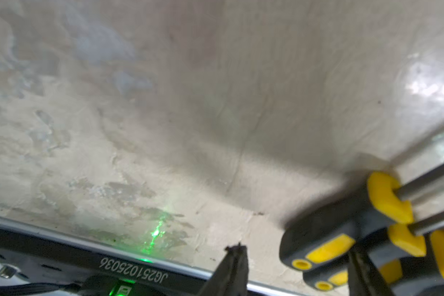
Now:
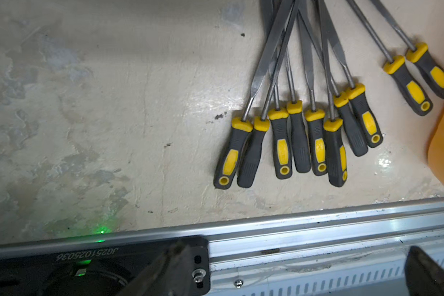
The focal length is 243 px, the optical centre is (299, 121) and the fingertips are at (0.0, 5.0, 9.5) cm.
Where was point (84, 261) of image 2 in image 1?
[128, 280]
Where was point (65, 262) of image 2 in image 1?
[108, 274]
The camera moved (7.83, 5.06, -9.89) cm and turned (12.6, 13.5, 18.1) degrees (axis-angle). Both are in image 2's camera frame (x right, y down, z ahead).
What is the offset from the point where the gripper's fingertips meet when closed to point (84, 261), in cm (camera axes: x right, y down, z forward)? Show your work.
Same point in image 1: (128, 280)
Lens distortion: small
Corrected for the turn = (128, 280) rotated by (-12.6, -13.5, -18.1) degrees = (64, 515)
Shift in y = 515 - 261 = 254 px
Pixels from centre = 515 - 121 = 394 px
Depth = (focal length * move down - pixels from centre * move ahead) / shift = (243 * 5.06 - 394 * (-9.89)) / 254 = (1229.58 - (-3896.66)) / 254 = 5126.24 / 254 = 20.2 cm
Right of the camera ≈ -17.9 cm
Down from the camera ≈ 11.0 cm
From the fingertips = (right, down, depth) - fingertips = (-17.9, 11.0, 20.2) - (0.0, 5.0, 9.5) = (-17.9, 6.0, 10.7) cm
Between the fingers? no
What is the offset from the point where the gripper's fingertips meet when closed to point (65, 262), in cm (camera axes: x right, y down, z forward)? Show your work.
Same point in image 1: (108, 274)
Lens distortion: small
Corrected for the turn = (108, 274) rotated by (-12.6, -13.5, -18.1) degrees = (26, 526)
Shift in y = 526 - 262 = 264 px
Pixels from centre = 526 - 121 = 405 px
Depth = (focal length * move down - pixels from centre * move ahead) / shift = (243 * 5.06 - 405 * (-9.89)) / 264 = (1229.58 - (-4005.45)) / 264 = 5235.03 / 264 = 19.8 cm
Right of the camera ≈ -19.1 cm
Down from the camera ≈ 10.8 cm
From the fingertips = (right, down, depth) - fingertips = (-19.1, 10.8, 19.8) - (0.0, 5.0, 9.5) = (-19.1, 5.8, 10.3) cm
Between the fingers? no
